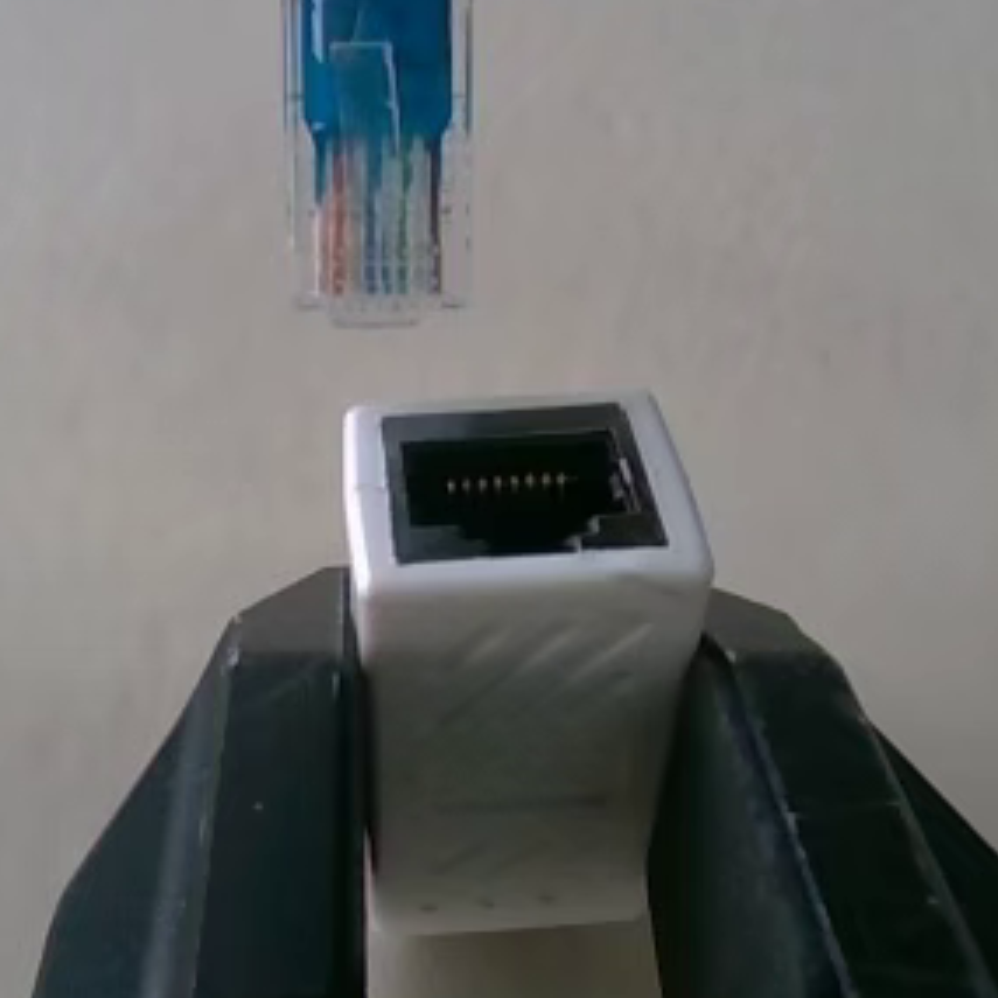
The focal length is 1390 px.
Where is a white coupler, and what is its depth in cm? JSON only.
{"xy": [523, 646], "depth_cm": 8.0}
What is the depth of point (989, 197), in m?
0.152
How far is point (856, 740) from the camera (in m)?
0.072
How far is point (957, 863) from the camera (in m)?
0.066
